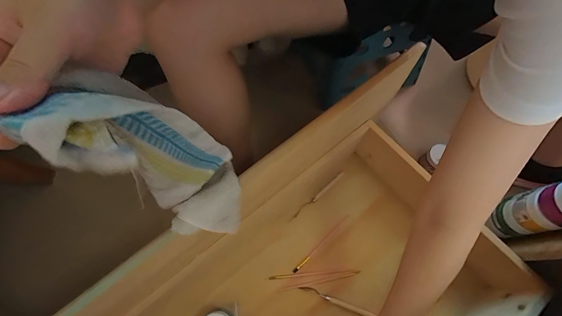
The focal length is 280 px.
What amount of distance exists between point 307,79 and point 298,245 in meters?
0.495

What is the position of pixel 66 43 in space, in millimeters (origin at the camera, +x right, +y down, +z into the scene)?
(-112, -60, 147)

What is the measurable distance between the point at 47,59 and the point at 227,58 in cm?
25.1

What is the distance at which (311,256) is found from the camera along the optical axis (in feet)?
1.889

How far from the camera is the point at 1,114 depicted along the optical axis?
0.126m

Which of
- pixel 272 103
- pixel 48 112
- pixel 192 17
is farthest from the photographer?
pixel 272 103

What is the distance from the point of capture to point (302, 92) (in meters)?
0.855

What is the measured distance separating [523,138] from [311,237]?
41.6cm

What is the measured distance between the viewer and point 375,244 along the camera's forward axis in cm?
58.7

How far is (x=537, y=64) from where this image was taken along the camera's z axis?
0.198 m

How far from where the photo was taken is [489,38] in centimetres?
53.7

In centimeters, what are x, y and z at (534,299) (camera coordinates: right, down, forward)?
(39.9, 22.3, 44.3)

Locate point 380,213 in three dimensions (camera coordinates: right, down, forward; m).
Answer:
(0.213, 0.120, 0.603)

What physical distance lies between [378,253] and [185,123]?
1.667 ft

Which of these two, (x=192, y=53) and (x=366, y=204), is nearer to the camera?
(x=192, y=53)

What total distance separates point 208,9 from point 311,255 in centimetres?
47.3

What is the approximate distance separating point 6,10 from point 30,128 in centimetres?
7.0

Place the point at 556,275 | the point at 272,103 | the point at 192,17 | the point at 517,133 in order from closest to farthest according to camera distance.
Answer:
the point at 517,133, the point at 192,17, the point at 556,275, the point at 272,103

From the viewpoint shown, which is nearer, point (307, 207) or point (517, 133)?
point (517, 133)

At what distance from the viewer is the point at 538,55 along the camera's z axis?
0.195m

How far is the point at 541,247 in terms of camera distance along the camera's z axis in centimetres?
42.3

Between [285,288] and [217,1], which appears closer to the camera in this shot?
[217,1]

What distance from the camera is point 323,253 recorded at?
57.8 centimetres
